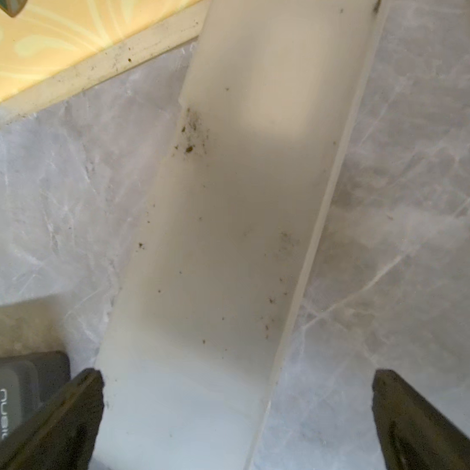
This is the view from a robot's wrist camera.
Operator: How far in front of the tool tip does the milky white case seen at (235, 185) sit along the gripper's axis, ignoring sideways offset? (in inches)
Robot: ~1.8 inches
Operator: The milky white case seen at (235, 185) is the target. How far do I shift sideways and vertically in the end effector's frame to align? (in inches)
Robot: Right: 0.1 inches; up: 1.9 inches
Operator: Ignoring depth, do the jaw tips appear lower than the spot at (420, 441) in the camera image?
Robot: No
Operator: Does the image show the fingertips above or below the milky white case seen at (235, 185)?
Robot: Below
